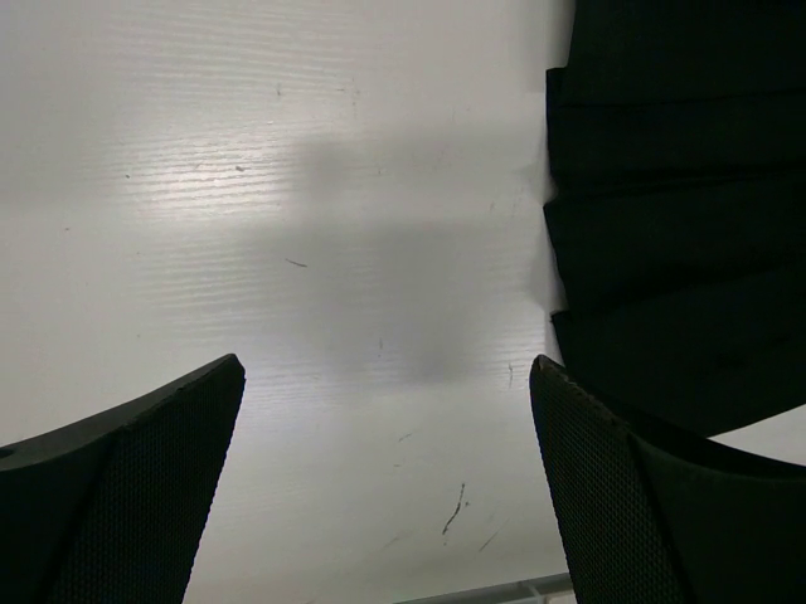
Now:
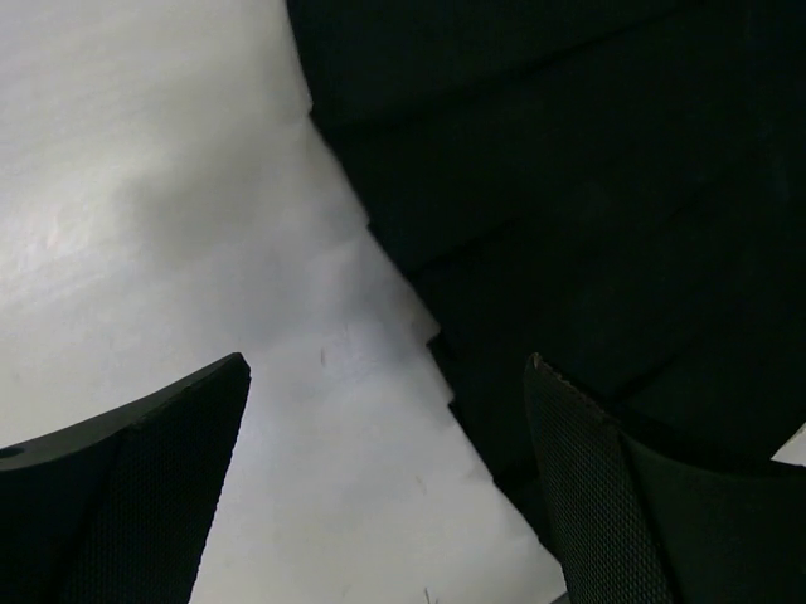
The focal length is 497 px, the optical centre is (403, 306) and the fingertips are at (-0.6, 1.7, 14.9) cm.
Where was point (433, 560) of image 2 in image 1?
[483, 458]
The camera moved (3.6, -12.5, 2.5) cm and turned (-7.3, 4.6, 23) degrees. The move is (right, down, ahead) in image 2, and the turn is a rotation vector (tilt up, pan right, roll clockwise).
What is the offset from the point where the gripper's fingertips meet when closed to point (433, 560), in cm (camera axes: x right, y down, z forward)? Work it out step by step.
In image 1: (483, 458)
Lens distortion: small
Without the rotation = (483, 458) rotated by (7.3, -4.6, -23) degrees = (480, 358)
Parallax in y = 358 − 560 = -202 px
Pixels from centre = 358 − 306 = 52 px
Depth = (focal length × move down − pixels from centre × move ahead) / parallax = (497 × (-12.5) − 52 × 2.5) / (-202) = (-6212.5 − 130) / (-202) = -6342.5 / (-202) = 31.4 cm
Right of the camera ≈ 2.0 cm
Down from the camera ≈ 16.2 cm
Offset = (right, down, depth) − fingertips = (2.0, 16.2, 31.4) − (-0.6, 1.7, 14.9) = (2.6, 14.5, 16.5) cm
If I closed now, would that point be between the fingertips? no
